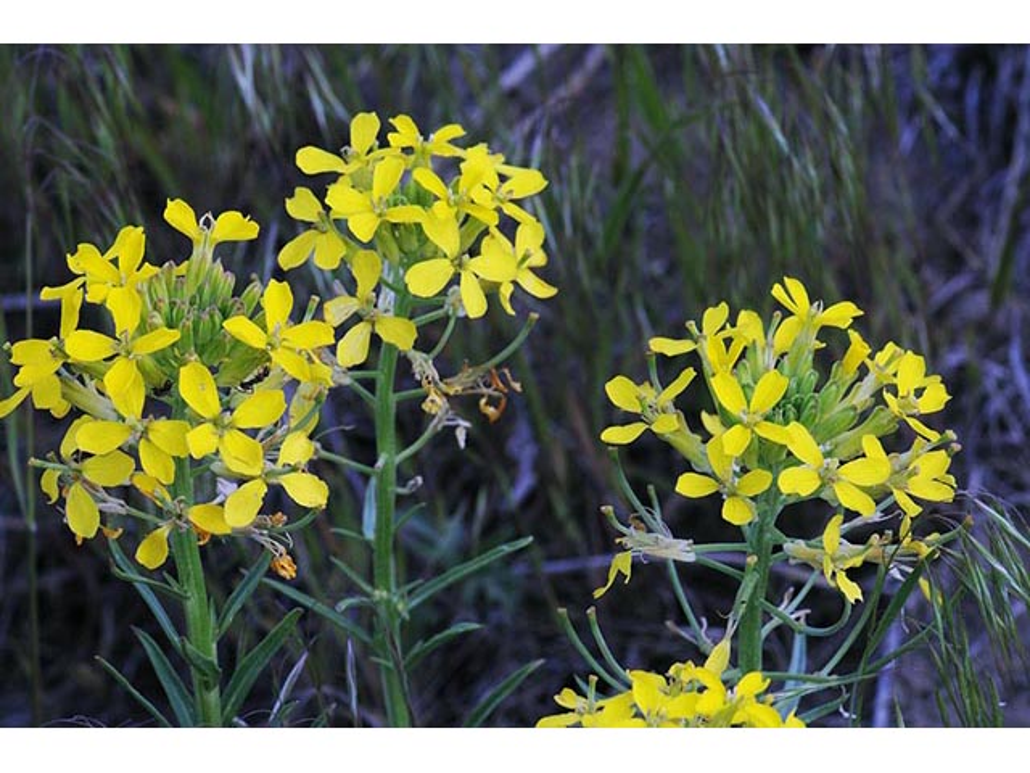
Q: Let's figure out how wide the yellow flower seen at (123, 353) is. (in cm) Format: JSON
A: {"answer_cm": 2.0}
Q: Let's figure out how wide the four-petaled yellow flower seen at (367, 313) is. (in cm) Format: JSON
A: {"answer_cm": 1.9}
Q: Let's figure out how wide the plant stem seen at (388, 537) is. (in cm) Format: JSON
A: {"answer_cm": 0.4}
Q: Quick one: depth of the four-petaled yellow flower seen at (367, 313) in cm? Format: JSON
A: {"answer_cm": 37.1}
Q: Which one is farther, camera-wise: the narrow leaf seen at (465, 570) or the yellow flower seen at (123, 353)? Format: JSON
A: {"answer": "narrow leaf"}
